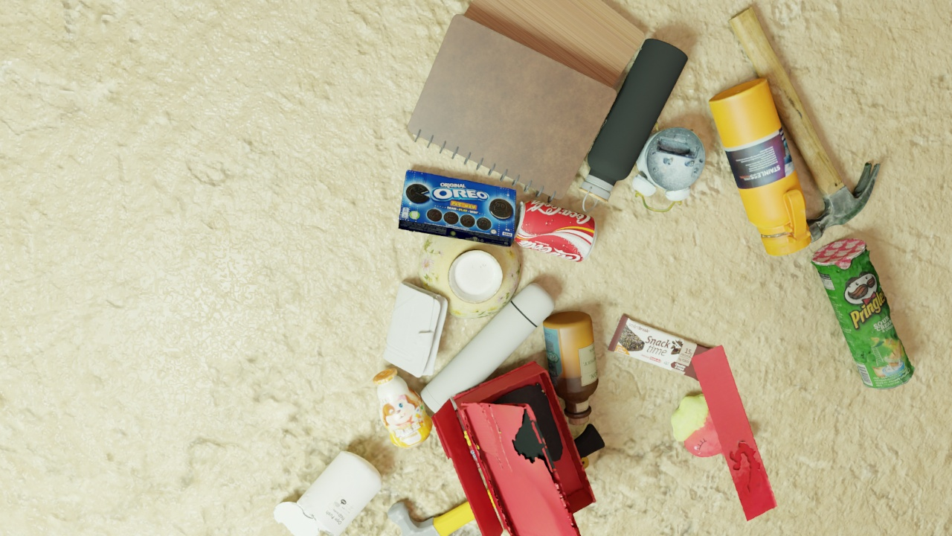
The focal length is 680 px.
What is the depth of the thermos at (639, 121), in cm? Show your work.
Edges: (666, 42), (585, 202)
Physical span parallel to the image plane ~ 23.6 cm
Span in the image = sqrt((666 - 585)**2 + (202 - 42)**2) = 179 px
Distance = focal length * physical span / span in the image = 680 * 23.6 / 179 = 89.7 cm
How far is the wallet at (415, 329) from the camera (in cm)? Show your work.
Edges: (426, 289), (407, 372)
Physical span parallel to the image plane ~ 11.4 cm
Span in the image = sqrt((426 - 407)**2 + (372 - 289)**2) = 85 px
Distance = focal length * physical span / span in the image = 680 * 11.4 / 85 = 91.2 cm
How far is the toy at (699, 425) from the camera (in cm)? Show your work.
Edges: (685, 395), (706, 457)
Physical span parallel to the image plane ~ 9.7 cm
Span in the image = sqrt((706 - 685)**2 + (457 - 395)**2) = 65 px
Distance = focal length * physical span / span in the image = 680 * 9.7 / 65 = 101.5 cm
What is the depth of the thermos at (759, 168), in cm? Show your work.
Edges: (735, 85), (791, 252)
Physical span parallel to the image plane ~ 23.6 cm
Span in the image = sqrt((791 - 735)**2 + (252 - 85)**2) = 176 px
Distance = focal length * physical span / span in the image = 680 * 23.6 / 176 = 91.2 cm
